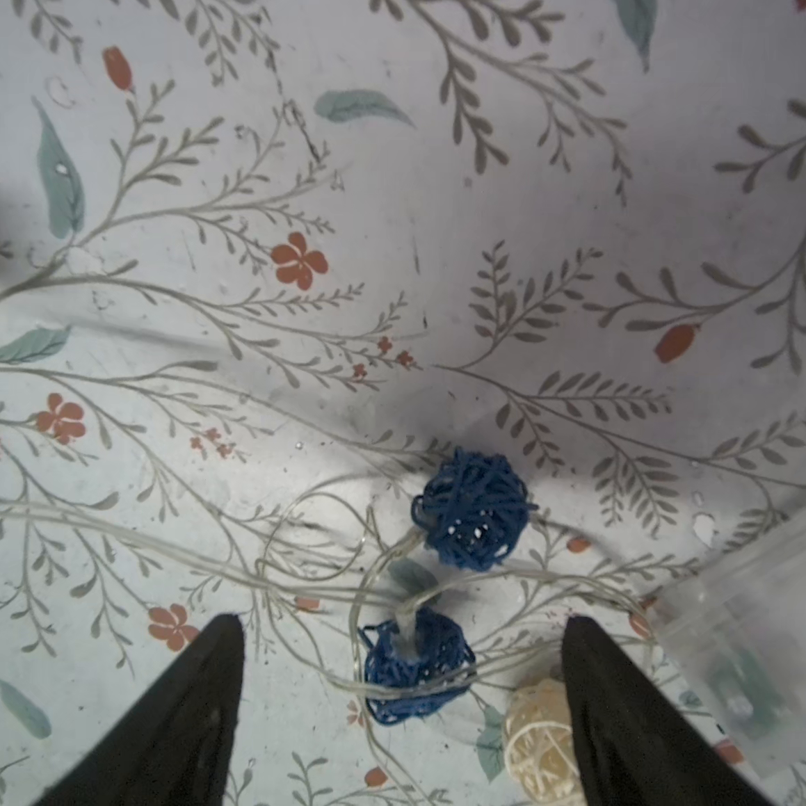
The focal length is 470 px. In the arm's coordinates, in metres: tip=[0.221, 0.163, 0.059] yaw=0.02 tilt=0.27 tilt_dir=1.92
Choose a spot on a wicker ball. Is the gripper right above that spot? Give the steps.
Wicker ball: at (541, 752)
Spot straight below the gripper: (419, 531)
Error right in the picture ≈ 0.041 m
Error up in the picture ≈ -0.073 m
Picture right, in the arm's axes = (cos(yaw), sin(yaw)) = (cos(0.02), sin(0.02)) = (1.000, 0.020)
Picture up, in the arm's axes = (-sin(yaw), cos(yaw)) = (-0.020, 1.000)
Move = error right * picture right + error up * picture up = 0.041 * (1.000, 0.020) + (-0.073) * (-0.020, 1.000) = (0.042, -0.072) m
Goal = tip + move = (0.221, 0.163) + (0.042, -0.072) = (0.263, 0.091) m
Length of the move = sqrt(0.042^2 + (-0.072)^2) = 0.083 m
Lined up (within 0.02 m)? 0.083 >= 0.02, so no
